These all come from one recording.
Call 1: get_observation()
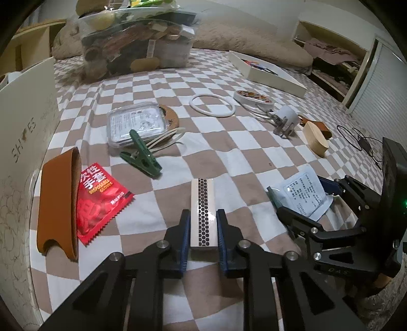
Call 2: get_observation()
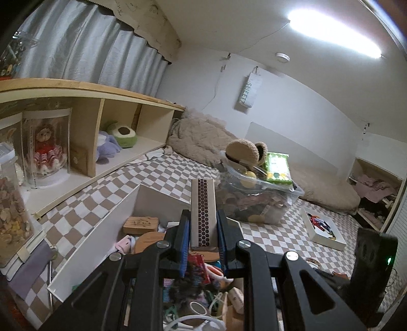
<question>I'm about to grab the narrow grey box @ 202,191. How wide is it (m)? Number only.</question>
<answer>0.018</answer>
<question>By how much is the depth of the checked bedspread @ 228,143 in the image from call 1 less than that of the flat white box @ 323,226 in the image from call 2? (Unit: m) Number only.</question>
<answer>0.513</answer>
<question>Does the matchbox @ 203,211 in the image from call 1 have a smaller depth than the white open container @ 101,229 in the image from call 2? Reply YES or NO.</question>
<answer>YES</answer>
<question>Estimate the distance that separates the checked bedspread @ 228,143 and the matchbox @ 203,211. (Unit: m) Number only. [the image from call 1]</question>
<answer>0.116</answer>
